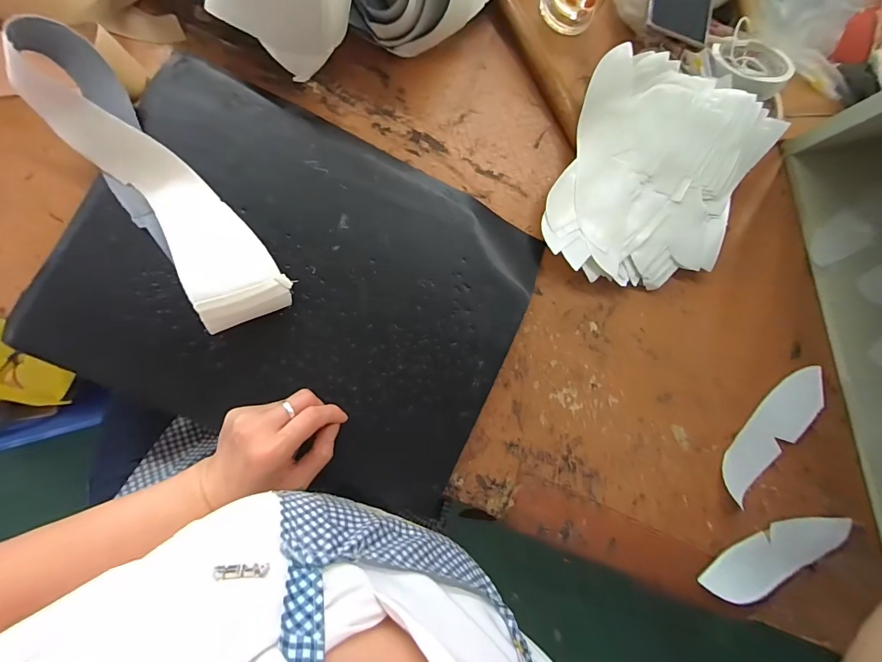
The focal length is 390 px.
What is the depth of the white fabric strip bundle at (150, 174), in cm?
33.2
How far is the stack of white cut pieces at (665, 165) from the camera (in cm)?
44.6
